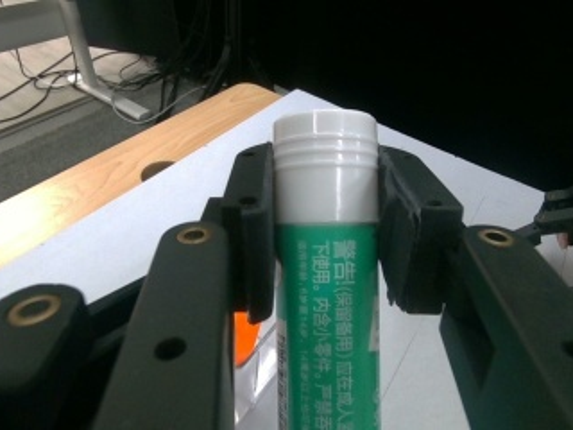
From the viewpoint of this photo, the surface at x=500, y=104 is 866 mm away.
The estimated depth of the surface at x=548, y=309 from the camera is 59 mm.
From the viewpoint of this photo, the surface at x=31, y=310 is 63 mm away.
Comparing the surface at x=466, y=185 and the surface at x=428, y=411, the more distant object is the surface at x=466, y=185.
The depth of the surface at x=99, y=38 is 1798 mm.
